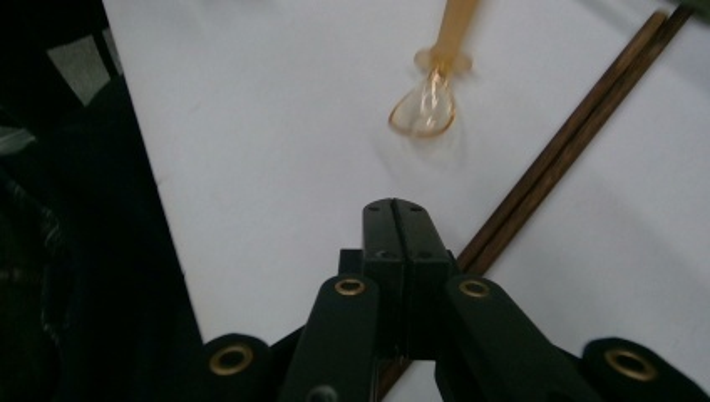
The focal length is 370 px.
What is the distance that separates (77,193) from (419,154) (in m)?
0.23

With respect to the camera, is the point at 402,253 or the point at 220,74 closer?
the point at 402,253

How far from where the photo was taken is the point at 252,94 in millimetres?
192

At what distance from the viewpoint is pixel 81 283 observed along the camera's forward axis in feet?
0.67

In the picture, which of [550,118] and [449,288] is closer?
[449,288]

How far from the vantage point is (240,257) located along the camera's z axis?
15.0cm

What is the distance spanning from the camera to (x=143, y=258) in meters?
0.22

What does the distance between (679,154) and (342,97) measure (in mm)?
144

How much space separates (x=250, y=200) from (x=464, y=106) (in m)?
0.11

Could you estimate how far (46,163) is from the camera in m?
0.25

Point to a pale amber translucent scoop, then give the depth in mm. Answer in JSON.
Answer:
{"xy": [427, 104], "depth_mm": 168}

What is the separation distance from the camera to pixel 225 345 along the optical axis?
57 millimetres

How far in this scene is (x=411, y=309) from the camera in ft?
0.25

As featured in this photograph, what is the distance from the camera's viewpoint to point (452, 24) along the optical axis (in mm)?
179

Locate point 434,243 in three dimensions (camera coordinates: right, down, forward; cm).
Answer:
(1.8, 1.0, 8.3)

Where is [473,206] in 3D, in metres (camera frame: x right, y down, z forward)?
(0.048, 0.002, 0.146)

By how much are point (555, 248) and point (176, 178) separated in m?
0.17

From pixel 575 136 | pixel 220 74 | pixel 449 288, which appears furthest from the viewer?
pixel 220 74
